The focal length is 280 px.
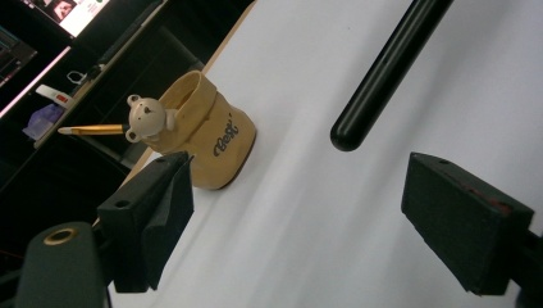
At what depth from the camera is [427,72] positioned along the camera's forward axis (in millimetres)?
189

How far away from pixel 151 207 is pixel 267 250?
127 mm

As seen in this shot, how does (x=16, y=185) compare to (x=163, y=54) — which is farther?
(x=163, y=54)

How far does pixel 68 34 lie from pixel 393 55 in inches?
67.53

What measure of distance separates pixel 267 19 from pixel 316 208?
36.4 centimetres

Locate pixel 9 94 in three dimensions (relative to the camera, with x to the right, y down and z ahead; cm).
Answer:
(-116.4, -26.7, 122.6)

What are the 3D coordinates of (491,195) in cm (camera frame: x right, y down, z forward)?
(5.1, 1.0, 6.4)

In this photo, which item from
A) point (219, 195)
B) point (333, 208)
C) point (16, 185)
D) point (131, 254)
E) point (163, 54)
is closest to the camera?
point (131, 254)

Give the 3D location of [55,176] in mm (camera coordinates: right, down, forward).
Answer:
(-1102, 111, 1405)

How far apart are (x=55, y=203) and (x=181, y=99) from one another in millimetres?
1531

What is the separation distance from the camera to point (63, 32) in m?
1.33

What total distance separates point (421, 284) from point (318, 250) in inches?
2.23

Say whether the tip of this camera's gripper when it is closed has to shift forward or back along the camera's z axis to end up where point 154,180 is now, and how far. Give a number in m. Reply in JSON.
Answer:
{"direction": "back", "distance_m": 0.035}

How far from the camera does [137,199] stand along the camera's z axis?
68mm

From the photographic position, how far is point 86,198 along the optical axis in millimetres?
1449

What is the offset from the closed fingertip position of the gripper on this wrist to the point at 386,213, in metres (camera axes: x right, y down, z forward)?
(0.053, 0.025, 0.038)

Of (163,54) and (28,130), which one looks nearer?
(28,130)

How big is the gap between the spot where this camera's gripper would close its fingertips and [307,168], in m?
0.09

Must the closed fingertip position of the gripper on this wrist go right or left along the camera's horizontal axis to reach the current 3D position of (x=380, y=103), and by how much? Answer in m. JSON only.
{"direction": "right", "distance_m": 0.027}

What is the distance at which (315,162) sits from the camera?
20.5 cm

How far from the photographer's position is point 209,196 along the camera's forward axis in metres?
0.26

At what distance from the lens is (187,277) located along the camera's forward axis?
0.22 meters

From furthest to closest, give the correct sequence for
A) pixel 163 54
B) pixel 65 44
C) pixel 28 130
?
pixel 163 54, pixel 65 44, pixel 28 130

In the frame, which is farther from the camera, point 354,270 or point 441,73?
point 441,73

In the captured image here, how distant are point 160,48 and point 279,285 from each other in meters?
1.71

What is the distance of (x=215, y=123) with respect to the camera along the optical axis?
9.07 inches

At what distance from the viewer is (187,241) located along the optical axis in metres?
0.24
